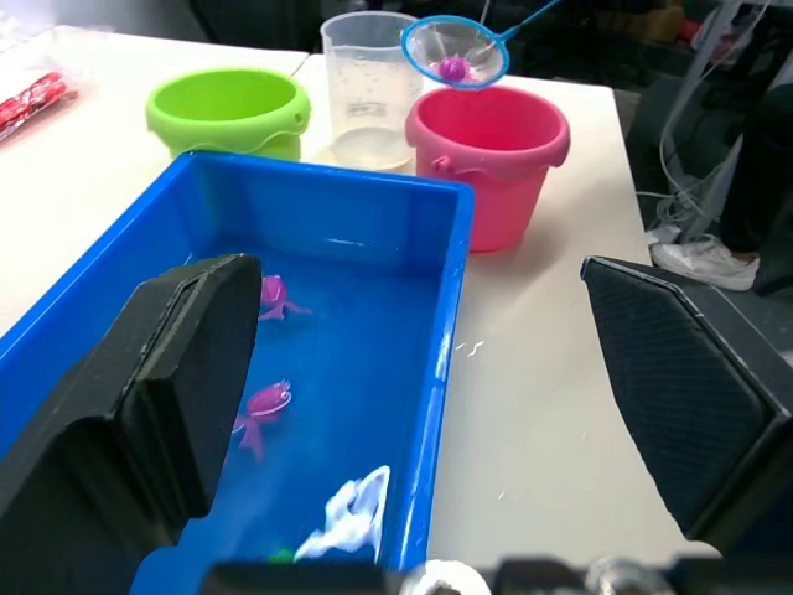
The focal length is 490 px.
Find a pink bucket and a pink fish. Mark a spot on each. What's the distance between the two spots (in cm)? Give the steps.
Pink bucket: pixel (493, 139), depth ≈ 38.8 cm
Pink fish: pixel (274, 290), depth ≈ 31.1 cm
Offset in the image plane ≈ 19.8 cm
Depth offset = 38.8 − 31.1 = 7.7 cm
Straight-line distance = √(offset in the image plane² + depth offset²) = √(19.8² + 7.7²) = 21.2 cm
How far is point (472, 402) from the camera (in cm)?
27.1
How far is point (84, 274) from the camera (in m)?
0.233
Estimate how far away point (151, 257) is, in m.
0.286
